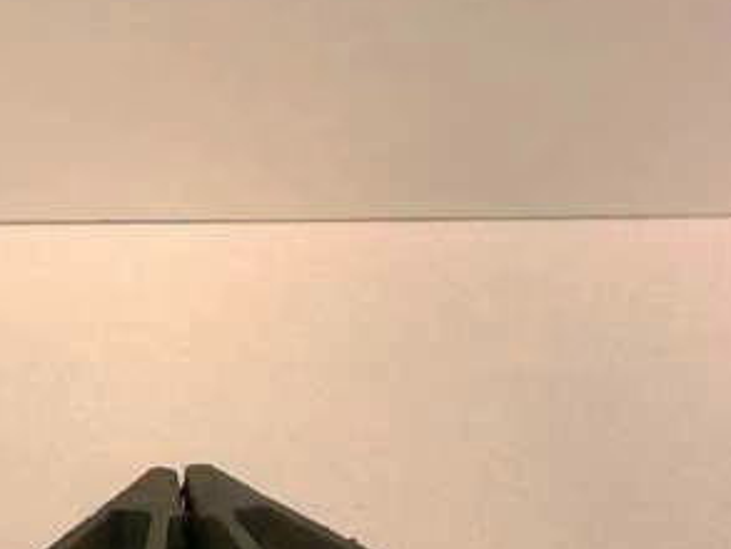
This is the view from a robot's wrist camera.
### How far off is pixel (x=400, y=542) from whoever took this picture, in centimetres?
Approximately 52.1cm.

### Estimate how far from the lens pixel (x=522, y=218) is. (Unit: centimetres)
That's 70.9cm.

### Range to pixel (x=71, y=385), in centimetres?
60.3cm, roughly.

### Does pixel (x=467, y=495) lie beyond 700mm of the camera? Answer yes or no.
No

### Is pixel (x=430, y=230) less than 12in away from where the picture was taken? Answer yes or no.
No

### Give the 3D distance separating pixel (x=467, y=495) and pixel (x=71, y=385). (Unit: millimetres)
Straight line: 232mm.

